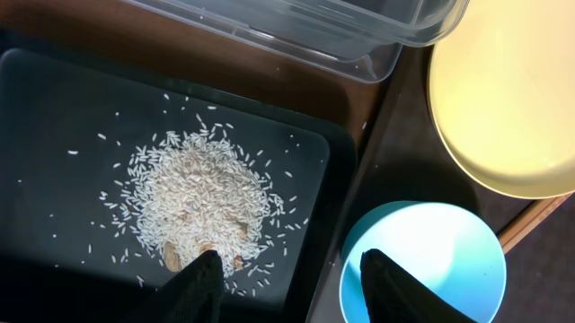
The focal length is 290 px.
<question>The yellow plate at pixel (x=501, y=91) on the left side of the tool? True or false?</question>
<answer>false</answer>
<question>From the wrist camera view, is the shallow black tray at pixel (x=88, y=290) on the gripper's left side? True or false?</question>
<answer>true</answer>
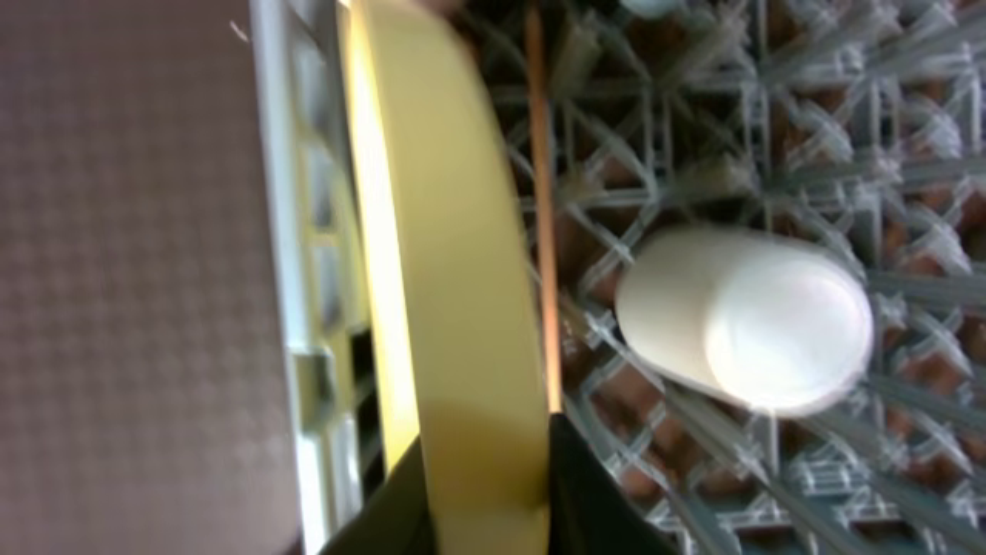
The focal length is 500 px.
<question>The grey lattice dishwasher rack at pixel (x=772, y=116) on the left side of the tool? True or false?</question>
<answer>false</answer>
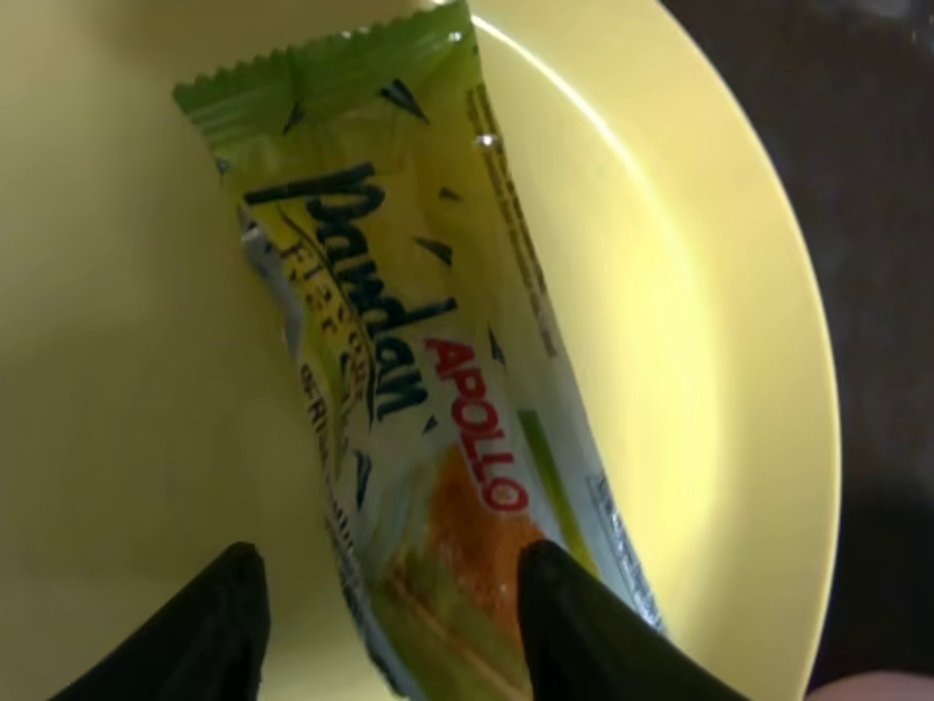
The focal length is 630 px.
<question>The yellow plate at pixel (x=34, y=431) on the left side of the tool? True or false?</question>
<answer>true</answer>
